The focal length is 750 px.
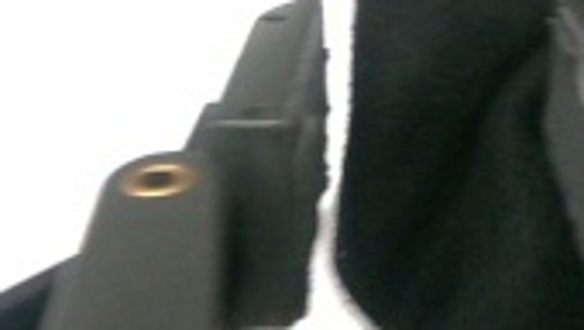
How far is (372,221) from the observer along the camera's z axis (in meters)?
0.150

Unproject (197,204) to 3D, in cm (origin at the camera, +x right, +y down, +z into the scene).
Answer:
(-0.9, 0.4, 7.6)

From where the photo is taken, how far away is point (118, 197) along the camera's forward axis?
0.077m

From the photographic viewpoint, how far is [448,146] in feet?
0.491

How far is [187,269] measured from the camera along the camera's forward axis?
2.70 inches

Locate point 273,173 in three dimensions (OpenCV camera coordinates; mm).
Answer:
(-2, 1, 83)

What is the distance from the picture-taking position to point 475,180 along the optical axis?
0.480 feet

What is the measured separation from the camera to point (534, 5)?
0.151 metres

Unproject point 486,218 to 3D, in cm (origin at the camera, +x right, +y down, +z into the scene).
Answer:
(3.7, 1.0, 14.2)

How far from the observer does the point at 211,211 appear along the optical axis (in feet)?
0.245

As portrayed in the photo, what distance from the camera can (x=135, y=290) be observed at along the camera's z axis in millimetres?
67

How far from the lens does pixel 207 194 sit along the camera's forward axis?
0.077 m
